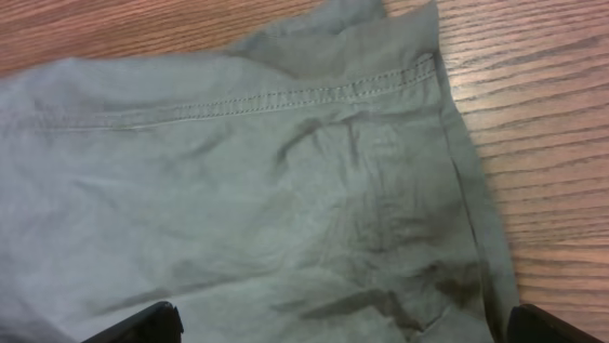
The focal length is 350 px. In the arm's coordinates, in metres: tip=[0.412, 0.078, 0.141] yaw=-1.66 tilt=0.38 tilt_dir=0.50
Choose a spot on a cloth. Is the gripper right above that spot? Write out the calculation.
Cloth: at (241, 180)
Where the gripper would land: (390, 223)
Gap right in the image ≈ -0.108 m
Gap up in the image ≈ 0.026 m
Image right, in the arm's axes = (cos(yaw), sin(yaw)) = (cos(-1.66), sin(-1.66)) = (-0.089, -0.996)
Image up, in the arm's axes = (-sin(yaw), cos(yaw)) = (0.996, -0.089)
Move = gap right × image right + gap up × image up = -0.108 × (-0.089, -0.996) + 0.026 × (0.996, -0.089) = (0.036, 0.105) m
Goal = tip + move = (0.412, 0.078) + (0.036, 0.105) = (0.448, 0.183) m
Distance to move = √(0.036² + 0.105²) = 0.111 m
Lined up (within 0.02 m)? 0.111 ≥ 0.02, so no
